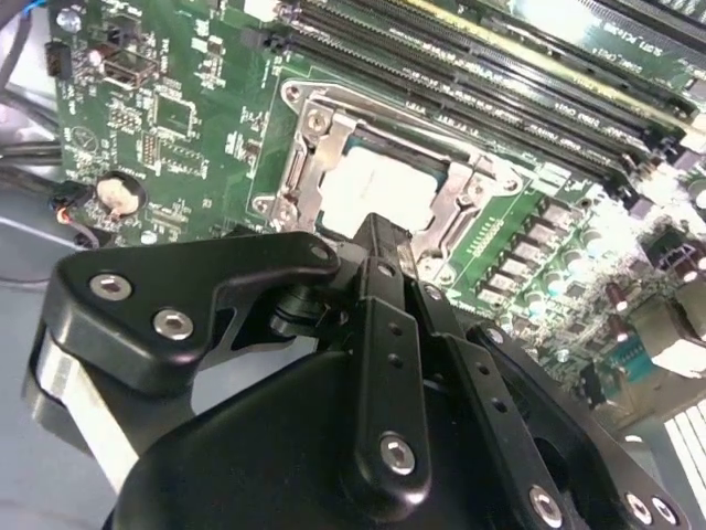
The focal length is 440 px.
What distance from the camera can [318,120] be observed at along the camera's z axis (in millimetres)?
170

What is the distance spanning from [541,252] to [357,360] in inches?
5.72

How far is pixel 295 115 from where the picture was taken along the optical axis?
0.574 feet

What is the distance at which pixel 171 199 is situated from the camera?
0.211 metres

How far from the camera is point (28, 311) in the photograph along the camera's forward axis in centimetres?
19.7

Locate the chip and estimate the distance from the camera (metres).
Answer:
(381, 188), 0.182 metres

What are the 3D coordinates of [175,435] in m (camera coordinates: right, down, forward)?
(-0.024, 0.024, 0.061)

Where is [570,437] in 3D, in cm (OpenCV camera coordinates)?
(4.8, 3.9, 9.5)

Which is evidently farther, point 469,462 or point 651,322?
point 651,322

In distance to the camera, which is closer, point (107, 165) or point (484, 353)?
point (484, 353)

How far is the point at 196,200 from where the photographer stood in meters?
0.209

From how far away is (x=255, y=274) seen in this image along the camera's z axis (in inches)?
3.70

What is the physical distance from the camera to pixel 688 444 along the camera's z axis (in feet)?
0.624

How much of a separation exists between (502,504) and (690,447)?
0.182 m

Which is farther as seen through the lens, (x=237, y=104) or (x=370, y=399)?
(x=237, y=104)

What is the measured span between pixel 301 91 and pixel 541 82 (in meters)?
0.087

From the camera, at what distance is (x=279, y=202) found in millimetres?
196

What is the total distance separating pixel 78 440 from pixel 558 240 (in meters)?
0.187
